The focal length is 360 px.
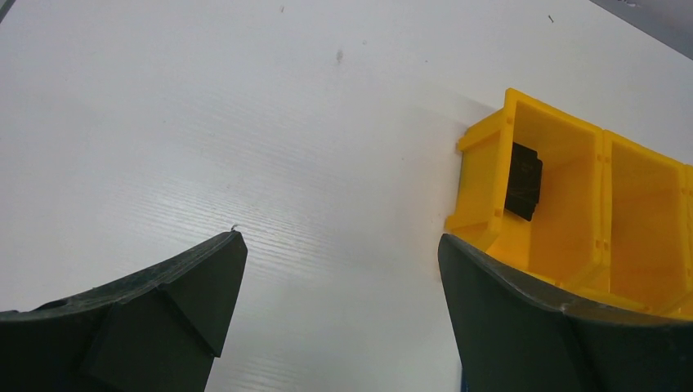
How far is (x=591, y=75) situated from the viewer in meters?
0.485

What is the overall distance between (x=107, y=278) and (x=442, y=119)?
34.7 cm

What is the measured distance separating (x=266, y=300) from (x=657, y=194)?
431mm

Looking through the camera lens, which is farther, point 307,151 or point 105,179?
point 307,151

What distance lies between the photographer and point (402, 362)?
0.324m

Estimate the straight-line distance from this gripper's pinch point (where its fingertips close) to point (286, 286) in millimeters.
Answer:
175

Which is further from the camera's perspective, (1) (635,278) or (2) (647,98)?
(2) (647,98)

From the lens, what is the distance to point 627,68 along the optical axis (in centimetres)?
51.3

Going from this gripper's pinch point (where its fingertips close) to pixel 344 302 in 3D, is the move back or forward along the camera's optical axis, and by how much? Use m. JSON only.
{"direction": "forward", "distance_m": 0.170}

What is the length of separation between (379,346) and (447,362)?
73 mm

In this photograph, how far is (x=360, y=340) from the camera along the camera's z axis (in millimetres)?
316

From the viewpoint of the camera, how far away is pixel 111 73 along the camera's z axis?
296 millimetres

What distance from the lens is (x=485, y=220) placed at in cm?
29.8

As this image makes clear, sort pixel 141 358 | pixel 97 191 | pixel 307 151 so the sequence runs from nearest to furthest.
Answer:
pixel 141 358 < pixel 97 191 < pixel 307 151

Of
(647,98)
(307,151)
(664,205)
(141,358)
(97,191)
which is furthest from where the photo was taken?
(647,98)

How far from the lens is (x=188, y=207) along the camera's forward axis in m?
0.295

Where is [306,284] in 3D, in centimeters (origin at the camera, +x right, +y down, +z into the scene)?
(-4.0, 7.4, 31.2)

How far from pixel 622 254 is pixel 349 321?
331 millimetres

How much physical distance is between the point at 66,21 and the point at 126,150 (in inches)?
4.77

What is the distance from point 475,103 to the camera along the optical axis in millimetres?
411

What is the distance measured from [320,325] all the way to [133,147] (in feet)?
0.711

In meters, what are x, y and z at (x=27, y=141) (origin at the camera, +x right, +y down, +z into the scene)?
(-0.248, -0.045, 0.269)

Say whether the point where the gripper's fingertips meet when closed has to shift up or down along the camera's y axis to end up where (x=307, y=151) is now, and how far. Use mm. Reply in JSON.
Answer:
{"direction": "up", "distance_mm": 63}

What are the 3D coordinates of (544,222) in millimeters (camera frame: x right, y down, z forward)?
(208, 23, 380)

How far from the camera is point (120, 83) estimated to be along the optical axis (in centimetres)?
29.7

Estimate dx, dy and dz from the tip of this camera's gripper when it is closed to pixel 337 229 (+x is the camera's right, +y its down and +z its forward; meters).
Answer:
(-0.009, 0.011, 0.181)

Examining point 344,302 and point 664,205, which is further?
point 664,205
